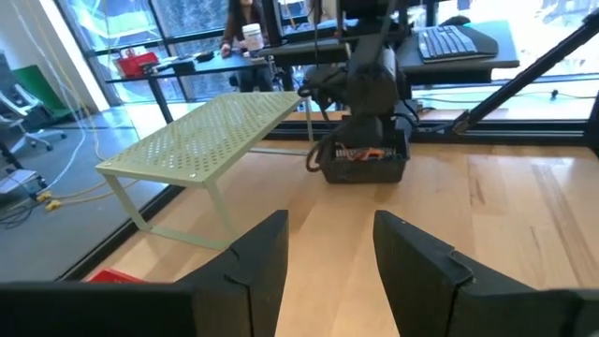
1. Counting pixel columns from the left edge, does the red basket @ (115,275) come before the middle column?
yes
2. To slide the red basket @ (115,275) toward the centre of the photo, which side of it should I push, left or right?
left
